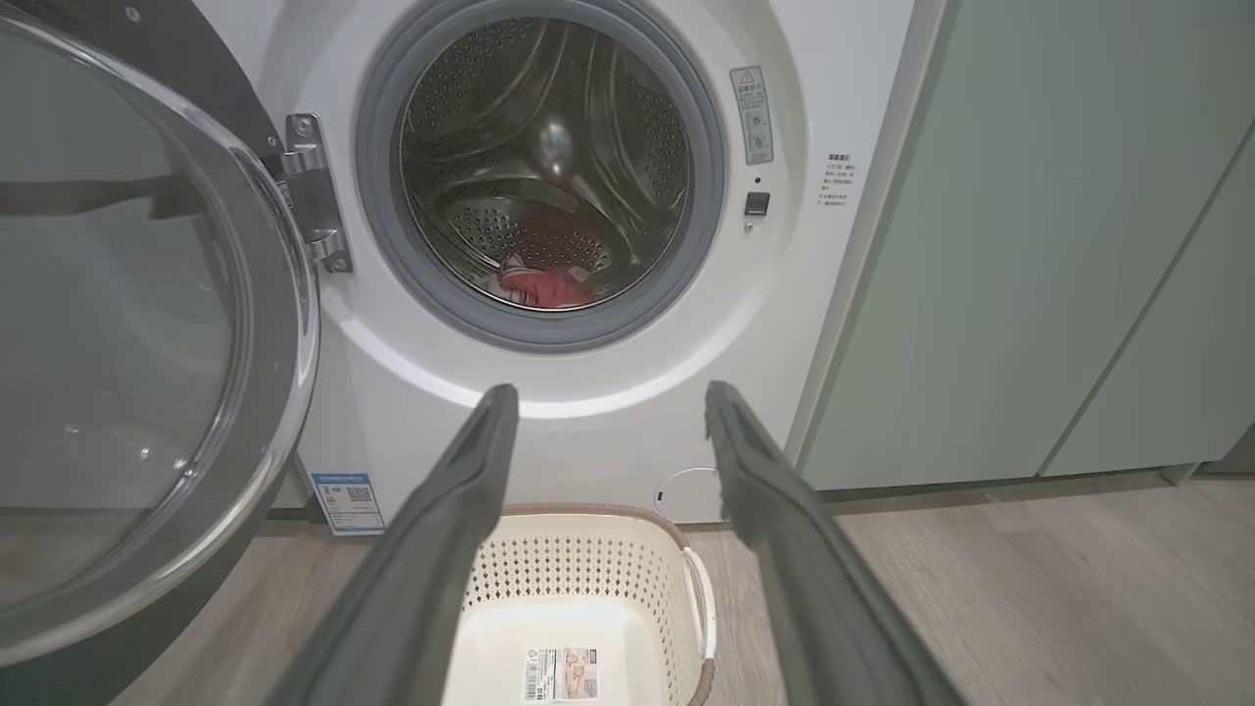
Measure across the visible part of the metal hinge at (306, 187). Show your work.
Actual span: about 13.6 cm
Endpoints: (289, 114), (326, 270)
Apparent span = sqrt((326 - 289)^2 + (270 - 114)^2) = 160 px
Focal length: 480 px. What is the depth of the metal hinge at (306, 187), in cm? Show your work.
Distance from the camera = focal length * actual span / apparent span = 480 * 13.6 / 160 = 40.8 cm
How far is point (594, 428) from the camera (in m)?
0.574
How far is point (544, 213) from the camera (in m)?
0.465
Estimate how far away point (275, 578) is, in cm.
63.0
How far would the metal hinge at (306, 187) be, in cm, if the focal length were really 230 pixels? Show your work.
Distance from the camera = focal length * actual span / apparent span = 230 * 13.6 / 160 = 19.6 cm
